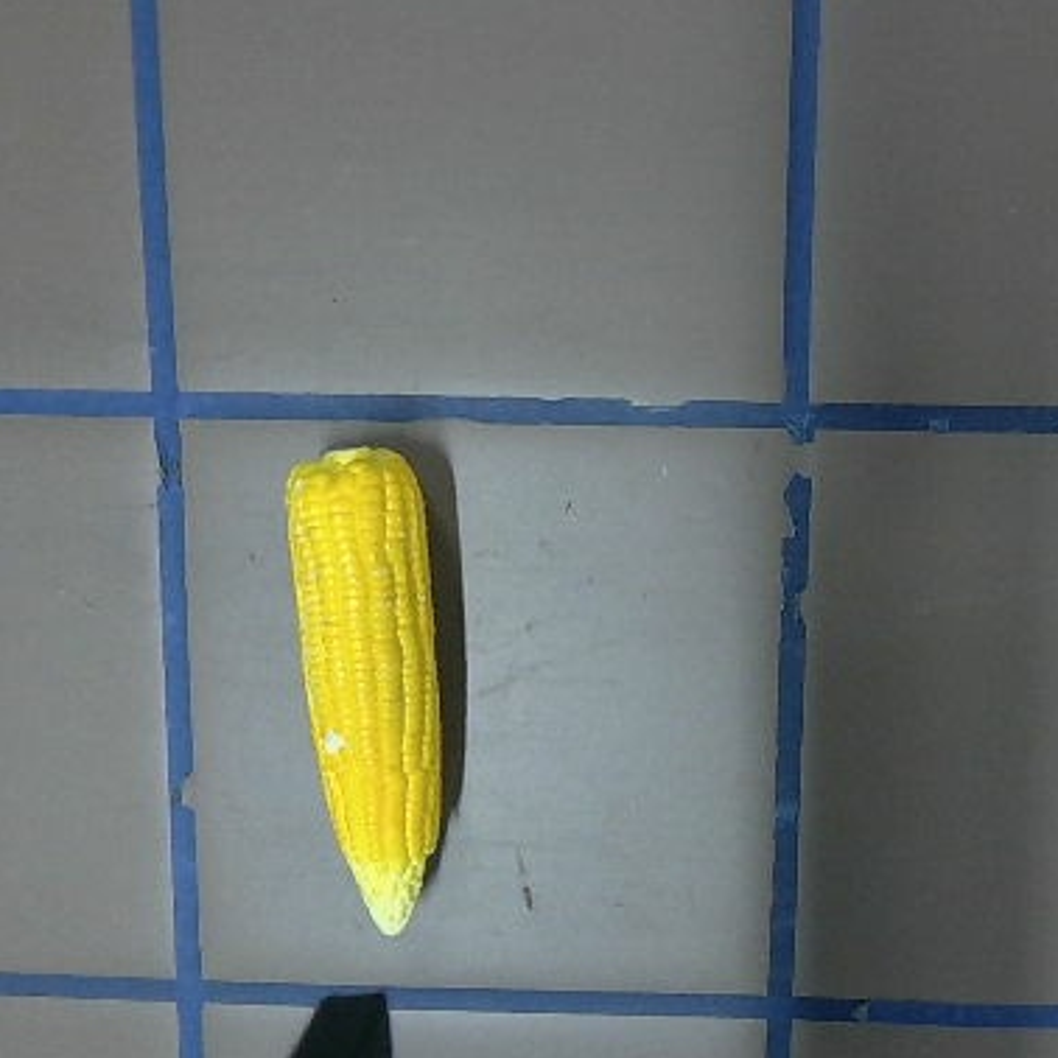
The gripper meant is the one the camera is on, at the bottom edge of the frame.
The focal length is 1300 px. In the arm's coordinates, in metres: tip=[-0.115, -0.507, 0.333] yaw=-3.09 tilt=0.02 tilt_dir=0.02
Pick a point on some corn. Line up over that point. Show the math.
Corn: at (362, 569)
Going straight down, the gripper lands at: (729, 602)
Gap right in the image ≈ -0.130 m
Gap up in the image ≈ 0.021 m
Image right, in the arm's axes = (cos(yaw), sin(yaw)) = (cos(-3.09), sin(-3.09)) = (-0.999, -0.052)
Image up, in the arm's axes = (-sin(yaw), cos(yaw)) = (0.052, -0.999)
Move = gap right × image right + gap up × image up = -0.130 × (-0.999, -0.052) + 0.021 × (0.052, -0.999) = (0.131, -0.014) m
Target = tip + move = (-0.115, -0.507) + (0.131, -0.014) = (0.016, -0.521) m
Length of the move = √(0.131² + (-0.014)²) = 0.132 m
Lined up before the move (within 0.02 m)? 0.132 ≥ 0.02, so no
